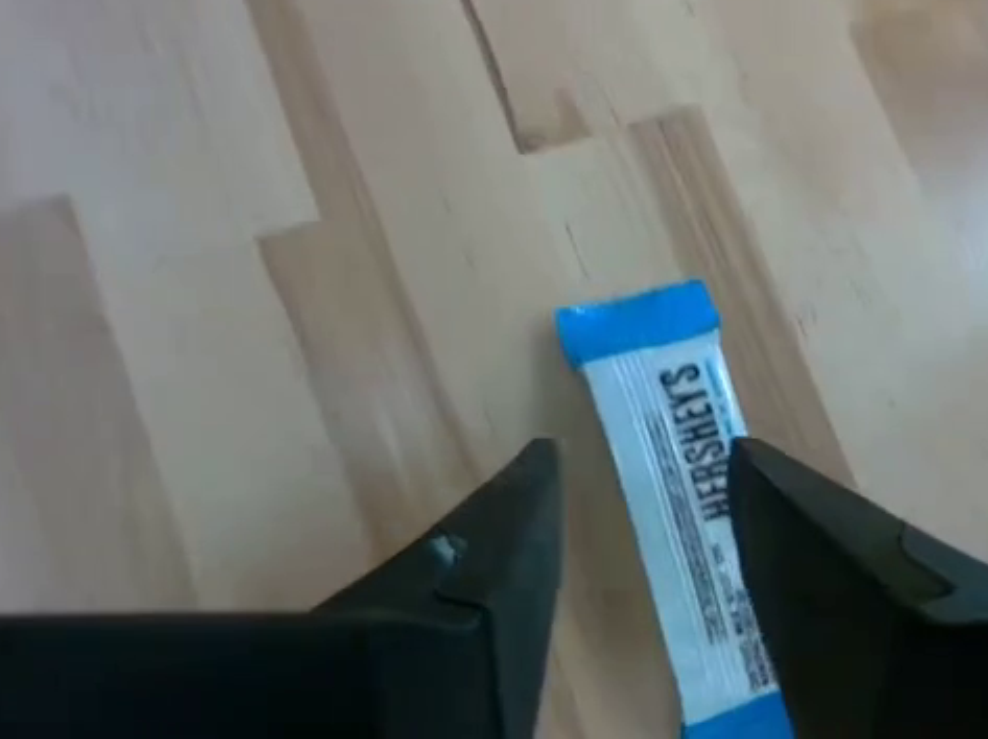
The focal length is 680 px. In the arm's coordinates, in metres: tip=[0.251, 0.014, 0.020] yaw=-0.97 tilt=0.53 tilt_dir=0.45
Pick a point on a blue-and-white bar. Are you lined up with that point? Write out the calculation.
Blue-and-white bar: pixel (679, 489)
Where the gripper would land: (642, 472)
Error right in the picture ≈ 0.008 m
Error up in the picture ≈ -0.003 m
Picture right, in the arm's axes = (cos(yaw), sin(yaw)) = (cos(-0.97), sin(-0.97)) = (0.565, -0.825)
Picture up, in the arm's axes = (-sin(yaw), cos(yaw)) = (0.825, 0.565)
Move = error right × picture right + error up × picture up = 0.008 × (0.565, -0.825) + (-0.003) × (0.825, 0.565) = (0.002, -0.008) m
Goal = tip + move = (0.251, 0.014) + (0.002, -0.008) = (0.253, 0.006) m
Distance to move = √(0.002² + (-0.008)²) = 0.008 m
Lined up (within 0.02 m)? 0.008 < 0.02, so yes
